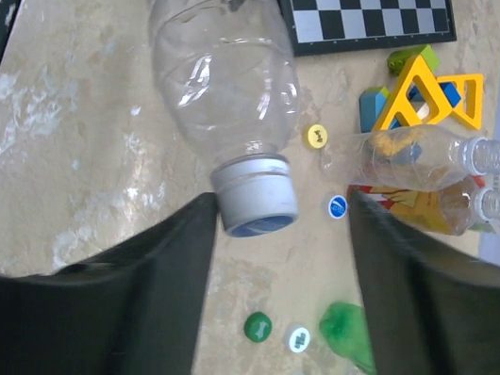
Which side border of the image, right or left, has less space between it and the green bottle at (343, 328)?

right

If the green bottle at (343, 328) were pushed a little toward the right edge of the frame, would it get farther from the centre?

yes

